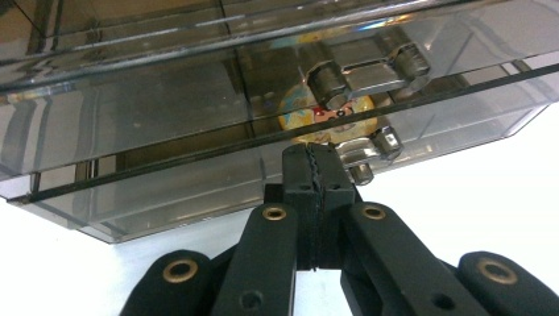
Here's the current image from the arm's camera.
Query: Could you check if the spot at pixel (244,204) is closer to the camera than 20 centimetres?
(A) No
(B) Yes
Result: B
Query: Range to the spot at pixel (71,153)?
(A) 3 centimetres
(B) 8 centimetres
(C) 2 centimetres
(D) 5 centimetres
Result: B
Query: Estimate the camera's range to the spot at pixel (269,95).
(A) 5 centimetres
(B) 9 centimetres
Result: B
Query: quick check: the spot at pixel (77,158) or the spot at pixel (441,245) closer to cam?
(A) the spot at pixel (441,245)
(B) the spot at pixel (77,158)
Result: B
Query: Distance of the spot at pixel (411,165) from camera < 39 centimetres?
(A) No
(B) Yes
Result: B
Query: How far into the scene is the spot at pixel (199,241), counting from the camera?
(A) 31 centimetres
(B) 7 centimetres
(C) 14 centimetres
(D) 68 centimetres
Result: C
